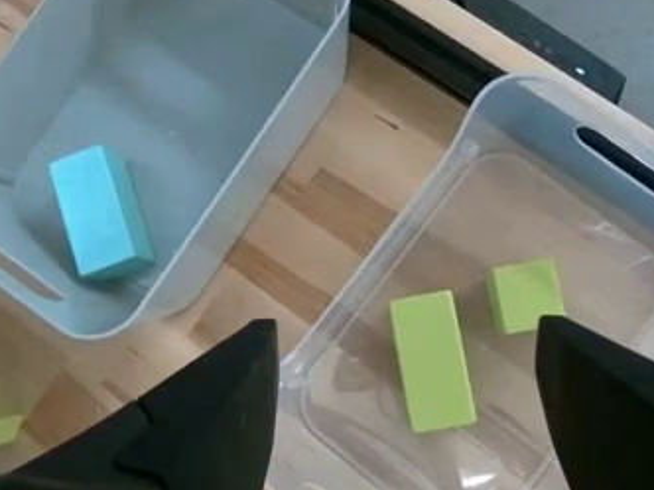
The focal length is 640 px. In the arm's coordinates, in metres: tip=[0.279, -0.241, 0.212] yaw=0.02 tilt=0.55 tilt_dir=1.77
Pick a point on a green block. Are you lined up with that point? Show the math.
Green block: pixel (436, 392)
Where the gripper would land: (420, 347)
Gap right in the picture ≈ 0.008 m
Gap up in the picture ≈ -0.020 m
Picture right, in the arm's axes = (cos(yaw), sin(yaw)) = (cos(0.02), sin(0.02)) = (1.000, 0.020)
Picture up, in the arm's axes = (-sin(yaw), cos(yaw)) = (-0.020, 1.000)
Move = gap right * picture right + gap up * picture up = 0.008 * (1.000, 0.020) + (-0.020) * (-0.020, 1.000) = (0.008, -0.020) m
New position = tip + move = (0.279, -0.241) + (0.008, -0.020) = (0.287, -0.261) m
Distance to move = sqrt(0.008^2 + (-0.020)^2) = 0.022 m
Lined up (within 0.02 m)? 0.022 >= 0.02, so no
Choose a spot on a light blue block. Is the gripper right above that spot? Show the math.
Light blue block: pixel (95, 193)
Where the gripper would land: (420, 347)
Gap right in the picture ≈ -0.159 m
Gap up in the picture ≈ 0.073 m
Picture right, in the arm's axes = (cos(yaw), sin(yaw)) = (cos(0.02), sin(0.02)) = (1.000, 0.020)
Picture up, in the arm's axes = (-sin(yaw), cos(yaw)) = (-0.020, 1.000)
Move = gap right * picture right + gap up * picture up = -0.159 * (1.000, 0.020) + 0.073 * (-0.020, 1.000) = (-0.160, 0.070) m
New position = tip + move = (0.279, -0.241) + (-0.160, 0.070) = (0.119, -0.171) m
Distance to move = sqrt((-0.160)^2 + 0.070^2) = 0.175 m
Lined up (within 0.02 m)? 0.175 >= 0.02, so no
